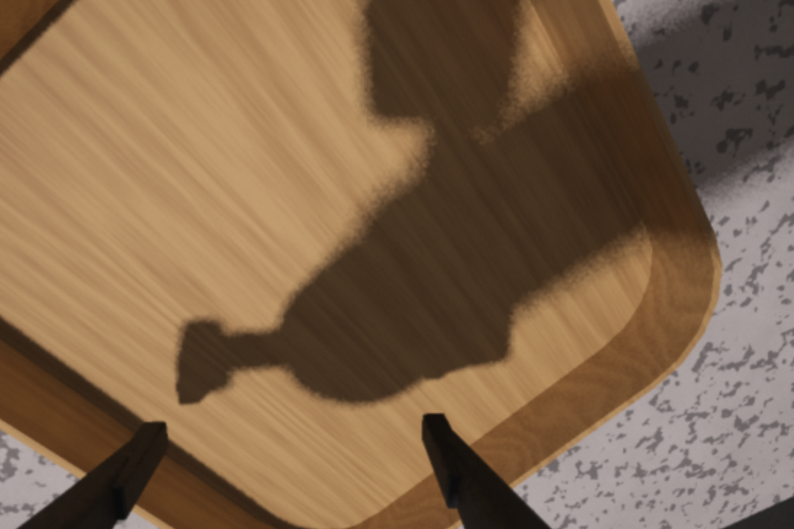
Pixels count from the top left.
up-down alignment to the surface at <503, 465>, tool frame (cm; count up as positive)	-2.8
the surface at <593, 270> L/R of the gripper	right
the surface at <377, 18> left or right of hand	right
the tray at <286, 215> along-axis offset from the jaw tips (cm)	1.2
